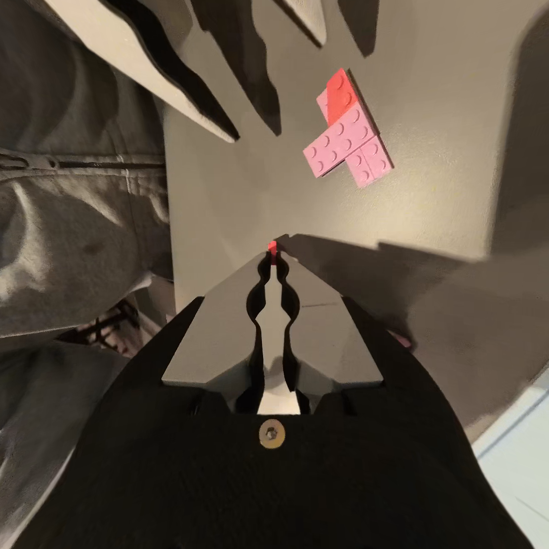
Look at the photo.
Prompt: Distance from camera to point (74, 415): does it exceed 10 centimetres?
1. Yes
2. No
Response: 1

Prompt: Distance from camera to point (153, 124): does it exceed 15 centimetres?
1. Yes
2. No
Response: 1

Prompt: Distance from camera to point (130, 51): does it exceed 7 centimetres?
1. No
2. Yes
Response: 2

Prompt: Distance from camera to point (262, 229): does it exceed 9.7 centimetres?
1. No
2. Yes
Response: 2

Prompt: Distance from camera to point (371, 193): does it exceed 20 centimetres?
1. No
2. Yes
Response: 1

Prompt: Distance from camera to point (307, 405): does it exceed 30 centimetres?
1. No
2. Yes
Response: 1

